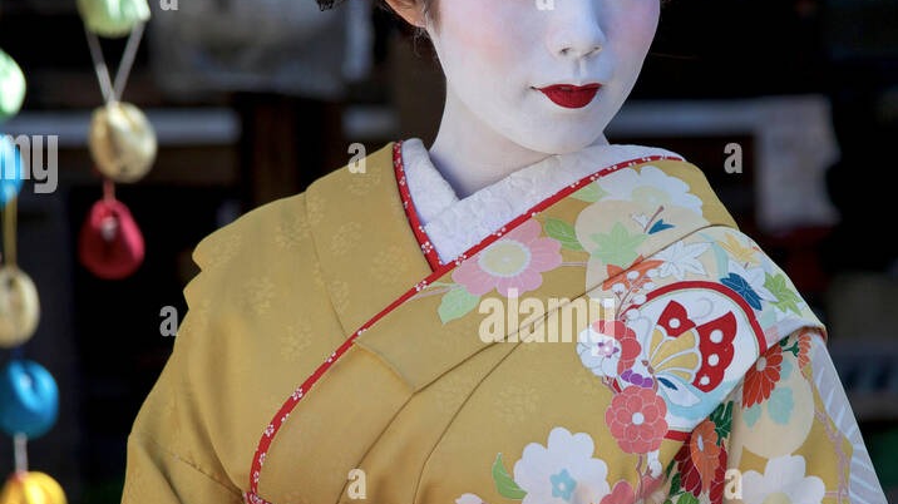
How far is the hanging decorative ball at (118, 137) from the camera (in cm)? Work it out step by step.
Edges: (122, 101), (122, 183)
Real size ~ 16.4 cm
Size in the image = 183 - 101 = 82 px
Focal length ~ 1800 px
Depth = focal length * real size / size in the image = 1800 * 16.4 / 82 = 360.0 cm
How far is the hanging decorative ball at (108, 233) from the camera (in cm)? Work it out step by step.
Edges: (111, 196), (111, 281)
Real size ~ 16.7 cm
Size in the image = 281 - 196 = 85 px
Depth = focal length * real size / size in the image = 1800 * 16.7 / 85 = 353.6 cm
